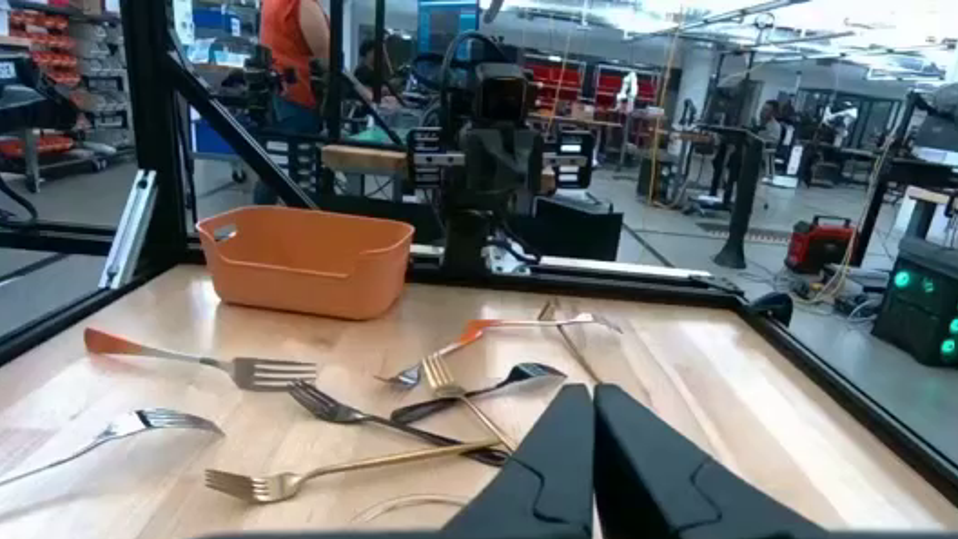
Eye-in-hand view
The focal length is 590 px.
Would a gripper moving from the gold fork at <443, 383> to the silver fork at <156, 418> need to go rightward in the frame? No
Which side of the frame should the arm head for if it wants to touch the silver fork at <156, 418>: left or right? Left
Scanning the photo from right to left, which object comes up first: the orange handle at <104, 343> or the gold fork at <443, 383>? The gold fork
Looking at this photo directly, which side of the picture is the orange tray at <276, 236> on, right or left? Left
